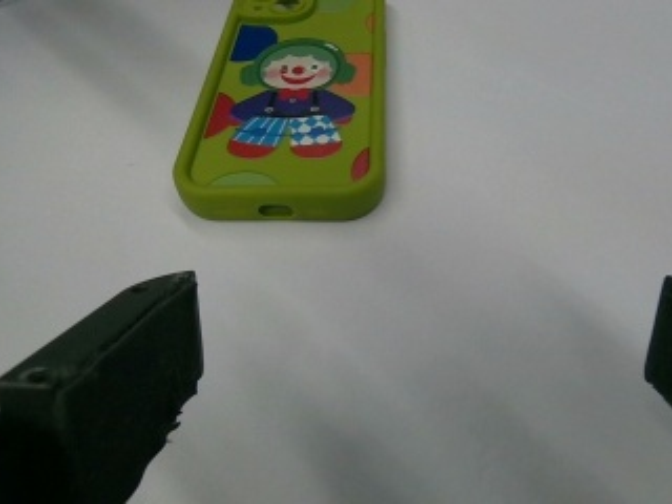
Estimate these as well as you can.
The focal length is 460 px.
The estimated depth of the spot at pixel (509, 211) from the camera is 0.158 metres.
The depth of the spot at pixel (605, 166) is 0.165 metres.
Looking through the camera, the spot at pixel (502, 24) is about 0.224 metres away.
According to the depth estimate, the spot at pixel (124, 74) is 0.225 metres from the camera.
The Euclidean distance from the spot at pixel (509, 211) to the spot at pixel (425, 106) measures 0.064 metres.
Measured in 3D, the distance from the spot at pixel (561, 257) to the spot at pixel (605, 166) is 0.049 metres.
